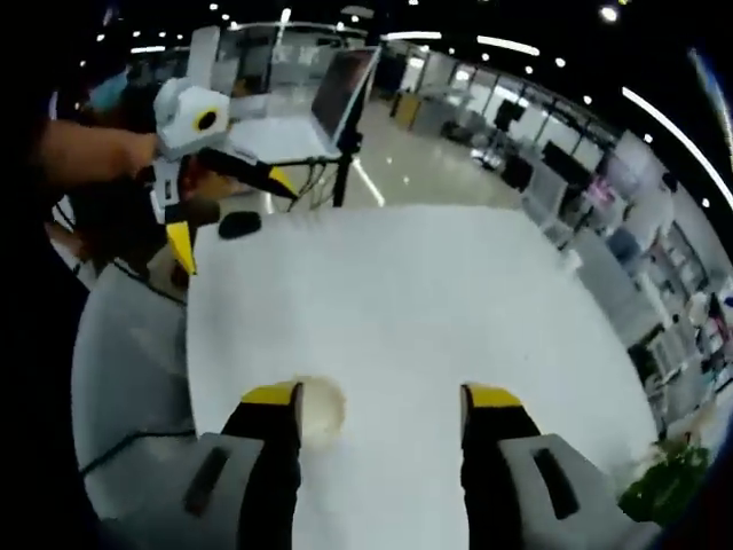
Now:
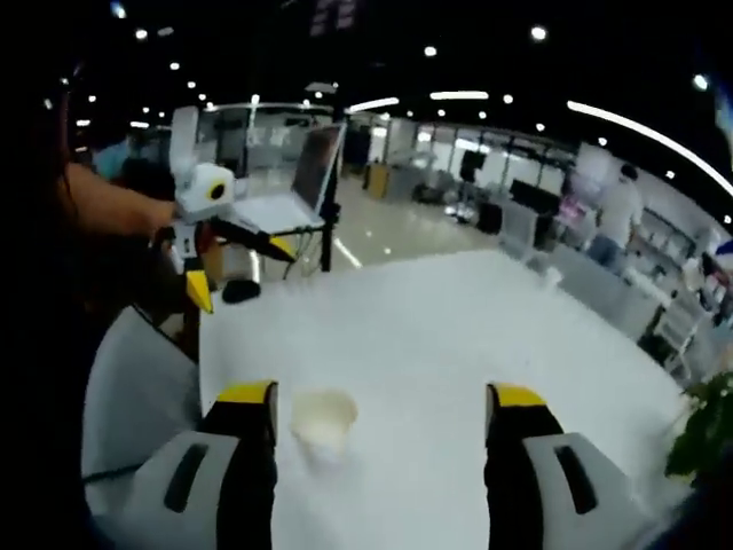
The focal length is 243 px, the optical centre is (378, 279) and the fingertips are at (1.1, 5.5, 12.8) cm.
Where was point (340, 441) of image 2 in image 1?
[331, 426]
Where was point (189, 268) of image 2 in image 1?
[169, 219]
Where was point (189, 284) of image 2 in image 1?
[169, 239]
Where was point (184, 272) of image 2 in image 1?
[165, 223]
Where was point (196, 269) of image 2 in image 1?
[177, 221]
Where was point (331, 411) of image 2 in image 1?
[320, 398]
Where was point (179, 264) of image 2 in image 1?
[159, 213]
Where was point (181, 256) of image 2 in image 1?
[161, 203]
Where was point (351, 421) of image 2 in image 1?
[341, 404]
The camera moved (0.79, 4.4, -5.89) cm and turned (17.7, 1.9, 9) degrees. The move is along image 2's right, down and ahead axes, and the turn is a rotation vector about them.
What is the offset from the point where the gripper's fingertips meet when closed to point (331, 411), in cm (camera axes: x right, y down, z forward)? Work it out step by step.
Match in image 1: (320, 398)
Lens distortion: noticeable, but triangulation still works here
Without the rotation = (320, 398) rotated by (-17.7, -1.9, -9) degrees = (327, 525)
Disparity in y = 525 - 411 = 114 px
Pixels from centre = 525 - 279 = 246 px
Depth = (focal length * move down - pixels from centre * move ahead) / disparity = (243 * 4.4 - 246 * (-5.89)) / 114 = (1069.2 - (-1448.94)) / 114 = 2518.14 / 114 = 22.1 cm
Right of the camera ≈ -4.8 cm
Down from the camera ≈ 13.7 cm
From the fingertips = (right, down, depth) - fingertips = (-4.8, 13.7, 22.1) - (1.1, 5.5, 12.8) = (-5.9, 8.2, 9.3) cm
Between the fingers? no
